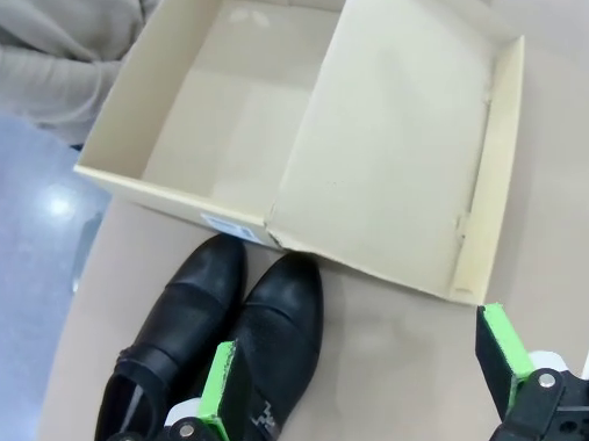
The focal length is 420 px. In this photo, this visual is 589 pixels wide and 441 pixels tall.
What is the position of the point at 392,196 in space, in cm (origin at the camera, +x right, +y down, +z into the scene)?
(9.0, -2.2, 38.1)

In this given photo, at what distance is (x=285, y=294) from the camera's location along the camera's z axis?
402 millimetres

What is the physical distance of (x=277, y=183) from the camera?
464 mm

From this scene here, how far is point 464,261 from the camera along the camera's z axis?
412 mm

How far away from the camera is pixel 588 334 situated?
0.365 meters

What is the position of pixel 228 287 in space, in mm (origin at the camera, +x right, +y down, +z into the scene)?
(-67, 67, 414)

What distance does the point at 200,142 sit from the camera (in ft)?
1.628

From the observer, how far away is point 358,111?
0.368m

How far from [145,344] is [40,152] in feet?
5.523

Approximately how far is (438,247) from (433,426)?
0.184 meters

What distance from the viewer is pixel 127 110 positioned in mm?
441

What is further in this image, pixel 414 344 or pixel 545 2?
pixel 545 2

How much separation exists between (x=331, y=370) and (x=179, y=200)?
0.225 metres

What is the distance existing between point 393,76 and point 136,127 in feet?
0.960

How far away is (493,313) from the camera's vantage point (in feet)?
0.379

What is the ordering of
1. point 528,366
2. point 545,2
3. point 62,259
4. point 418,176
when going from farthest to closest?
1. point 62,259
2. point 545,2
3. point 418,176
4. point 528,366

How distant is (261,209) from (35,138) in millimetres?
1725

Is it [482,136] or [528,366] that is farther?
[482,136]

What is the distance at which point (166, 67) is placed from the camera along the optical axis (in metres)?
0.484

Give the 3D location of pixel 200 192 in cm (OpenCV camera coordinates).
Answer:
(-11.0, -3.4, 48.0)

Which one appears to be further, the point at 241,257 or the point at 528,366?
the point at 241,257

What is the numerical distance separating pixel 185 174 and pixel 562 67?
0.512 meters

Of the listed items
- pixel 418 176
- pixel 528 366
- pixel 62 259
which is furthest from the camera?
pixel 62 259
